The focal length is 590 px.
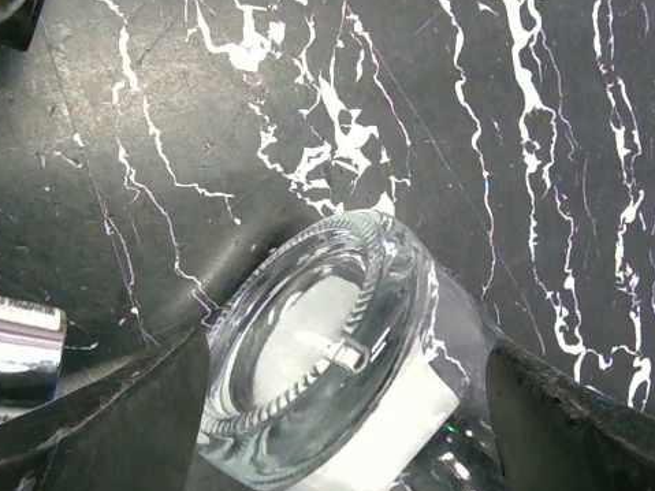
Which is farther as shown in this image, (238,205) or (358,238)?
(238,205)

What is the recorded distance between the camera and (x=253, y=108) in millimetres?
218

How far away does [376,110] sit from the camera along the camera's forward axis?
240 mm

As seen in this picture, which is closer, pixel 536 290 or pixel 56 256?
pixel 56 256

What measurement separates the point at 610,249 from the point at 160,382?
0.28m

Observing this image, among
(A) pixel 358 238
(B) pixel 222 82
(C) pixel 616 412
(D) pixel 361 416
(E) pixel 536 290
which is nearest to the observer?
(C) pixel 616 412

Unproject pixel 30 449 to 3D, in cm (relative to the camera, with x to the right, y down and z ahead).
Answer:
(-3.8, 2.6, 7.6)

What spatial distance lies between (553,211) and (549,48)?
0.08 meters

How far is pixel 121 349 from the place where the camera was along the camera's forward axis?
206mm

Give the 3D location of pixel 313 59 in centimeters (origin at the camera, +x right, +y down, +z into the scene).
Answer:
(-0.5, -7.0, 22.6)

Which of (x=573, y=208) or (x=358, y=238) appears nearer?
(x=358, y=238)

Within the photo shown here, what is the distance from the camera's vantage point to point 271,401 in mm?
165

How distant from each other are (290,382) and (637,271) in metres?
0.25

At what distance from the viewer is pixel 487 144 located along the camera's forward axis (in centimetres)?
26.8

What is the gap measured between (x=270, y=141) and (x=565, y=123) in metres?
0.15

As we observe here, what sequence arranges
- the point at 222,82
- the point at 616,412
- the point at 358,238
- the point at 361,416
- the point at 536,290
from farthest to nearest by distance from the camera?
the point at 536,290 > the point at 222,82 > the point at 358,238 > the point at 361,416 > the point at 616,412

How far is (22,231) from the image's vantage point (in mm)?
189

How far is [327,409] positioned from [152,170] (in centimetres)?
10.4

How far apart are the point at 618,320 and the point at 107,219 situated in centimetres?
27.4

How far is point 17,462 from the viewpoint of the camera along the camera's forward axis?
0.07 meters

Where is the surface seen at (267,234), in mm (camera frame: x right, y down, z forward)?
(-22, -4, 225)

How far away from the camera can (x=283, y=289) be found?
19.3cm

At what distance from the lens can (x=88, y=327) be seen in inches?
7.90
